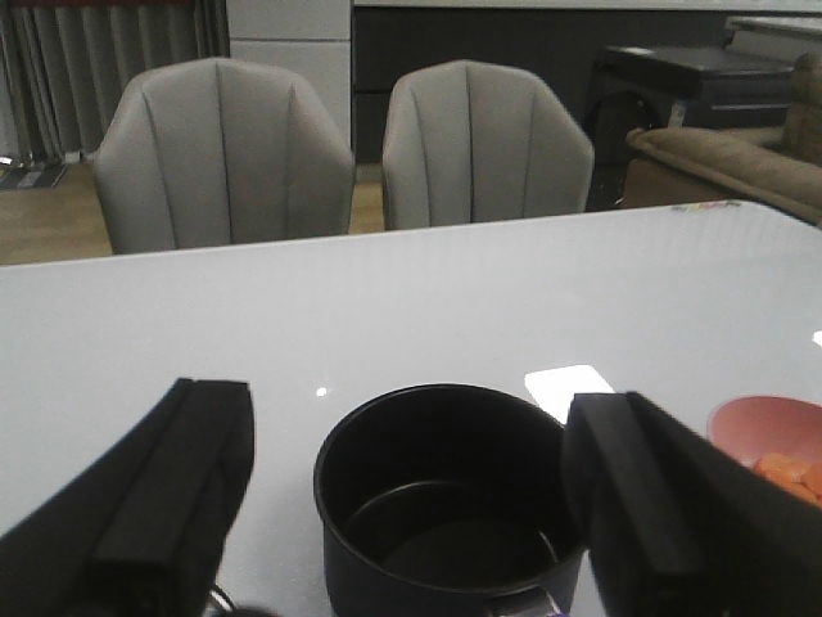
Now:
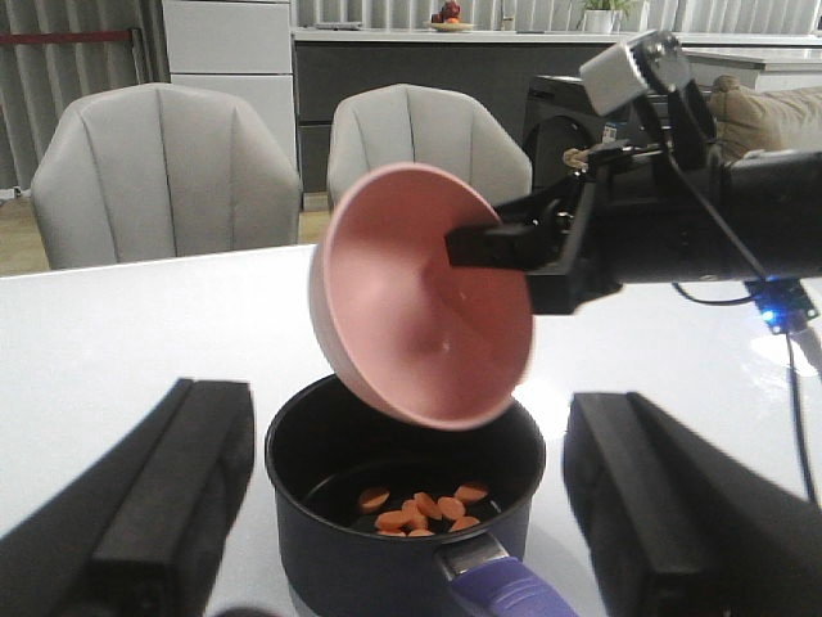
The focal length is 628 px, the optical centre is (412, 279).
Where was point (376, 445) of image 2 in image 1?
[424, 466]
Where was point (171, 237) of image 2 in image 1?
[227, 217]
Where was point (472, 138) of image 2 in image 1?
[532, 118]
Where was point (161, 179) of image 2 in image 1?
[218, 157]
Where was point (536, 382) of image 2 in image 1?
hidden
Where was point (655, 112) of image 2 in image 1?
moved
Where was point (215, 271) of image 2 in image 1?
[268, 261]
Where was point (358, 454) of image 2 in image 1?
[406, 474]
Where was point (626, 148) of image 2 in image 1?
moved
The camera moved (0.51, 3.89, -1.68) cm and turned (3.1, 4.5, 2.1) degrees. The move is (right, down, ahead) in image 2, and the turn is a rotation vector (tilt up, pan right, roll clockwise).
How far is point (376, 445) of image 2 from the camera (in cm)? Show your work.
Same point in image 1: (424, 466)
Lens distortion: small
Corrected for the turn = (424, 466) rotated by (-3.1, -4.5, -2.1) degrees = (382, 504)
Shift in y = 504 − 445 = 59 px
Pixels from centre = 504 − 279 = 225 px
Depth = (focal length × move down − pixels from centre × move ahead) ÷ shift = (628 × 3.89 − 225 × (-1.68)) ÷ 59 = (2442.92 − (-378)) ÷ 59 = 2820.92 ÷ 59 = 47.8 cm
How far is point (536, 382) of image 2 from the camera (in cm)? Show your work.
Same point in image 1: hidden, so can't triangulate
Estimated depth ≈ 59.7 cm
